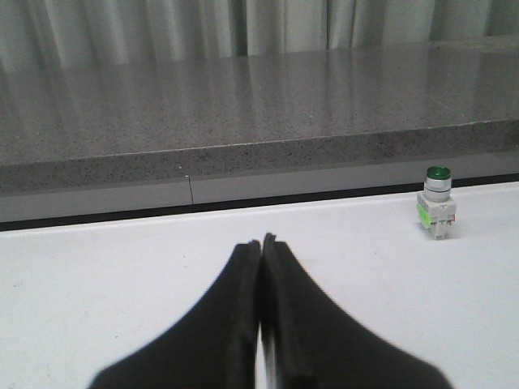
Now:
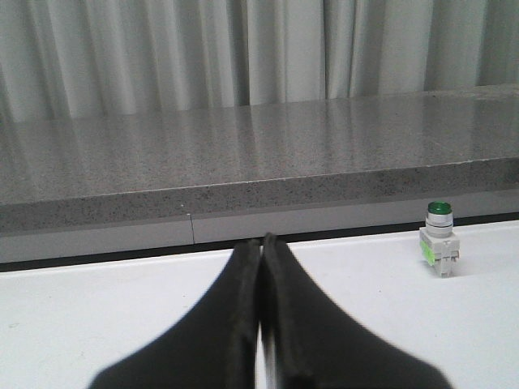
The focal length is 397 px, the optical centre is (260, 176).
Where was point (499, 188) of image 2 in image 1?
[499, 150]
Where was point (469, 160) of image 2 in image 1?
[471, 122]
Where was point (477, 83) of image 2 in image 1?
[484, 33]
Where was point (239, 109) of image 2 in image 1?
[237, 60]
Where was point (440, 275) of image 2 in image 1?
[435, 237]
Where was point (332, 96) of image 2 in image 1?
[333, 46]
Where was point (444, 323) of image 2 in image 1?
[436, 286]
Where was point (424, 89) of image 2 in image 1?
[429, 39]
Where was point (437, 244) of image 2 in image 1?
[434, 208]
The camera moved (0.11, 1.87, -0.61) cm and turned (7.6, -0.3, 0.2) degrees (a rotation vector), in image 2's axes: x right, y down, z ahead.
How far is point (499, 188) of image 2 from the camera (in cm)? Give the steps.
Match in image 1: (499, 150)
Lens distortion: small
Corrected for the turn = (499, 150) rotated by (-7.6, 0.3, -0.2) degrees = (502, 202)
Shift in y = 202 - 188 = 14 px
Pixels from centre = 202 - 176 = 26 px
Depth = (focal length * move down - pixels from centre * move ahead) / shift = (397 * 1.87 - 26 * (-0.61)) / 14 = (742.39 - (-15.86)) / 14 = 758.25 / 14 = 54.2 cm
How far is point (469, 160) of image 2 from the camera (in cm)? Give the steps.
Match in image 1: (471, 122)
Lens distortion: small
Corrected for the turn = (471, 122) rotated by (-7.6, 0.3, -0.2) degrees = (472, 174)
Shift in y = 174 - 160 = 14 px
Pixels from centre = 174 - 176 = -2 px
Depth = (focal length * move down - pixels from centre * move ahead) / shift = (397 * 1.87 - (-2) * (-0.61)) / 14 = (742.39 - 1.22) / 14 = 741.17 / 14 = 52.9 cm
